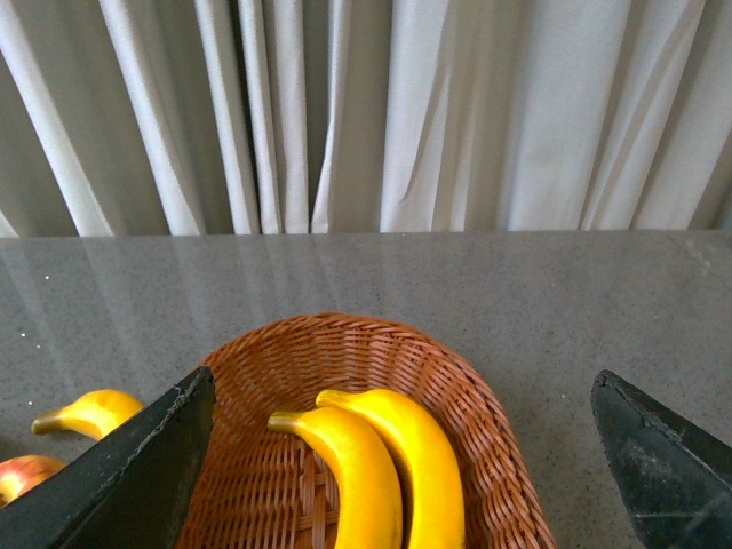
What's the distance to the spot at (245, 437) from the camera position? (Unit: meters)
0.352 meters
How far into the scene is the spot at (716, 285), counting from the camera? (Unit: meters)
0.541 meters
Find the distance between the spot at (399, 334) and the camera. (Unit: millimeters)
373 millimeters
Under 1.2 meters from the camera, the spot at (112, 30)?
yes
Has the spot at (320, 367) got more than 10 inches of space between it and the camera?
yes
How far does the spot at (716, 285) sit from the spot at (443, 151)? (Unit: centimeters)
36.6 centimeters
